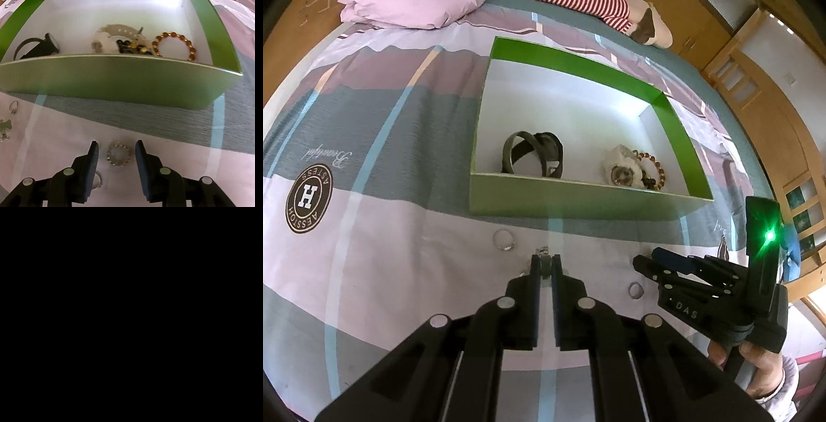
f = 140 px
1. What's the range from the camera to the box seen at (110, 79)? In centimetres, please.
Around 10.3 cm
2. In this picture, how far from the camera is pixel (183, 21)? In centimetres, please.
Around 18.7 cm
3. Please verify whether the lens is less than 20 cm from pixel (143, 86). (Y/N)
Y
